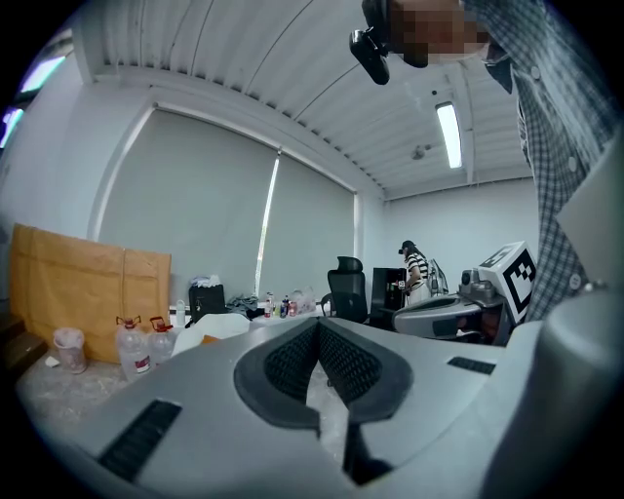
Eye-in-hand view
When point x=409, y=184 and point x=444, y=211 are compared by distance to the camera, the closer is point x=444, y=211.
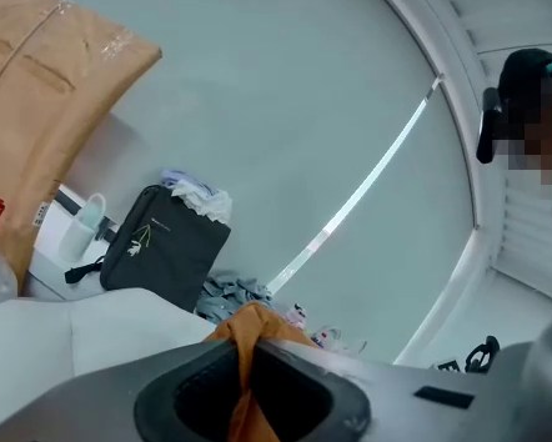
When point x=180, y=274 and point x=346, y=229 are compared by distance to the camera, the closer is point x=180, y=274.
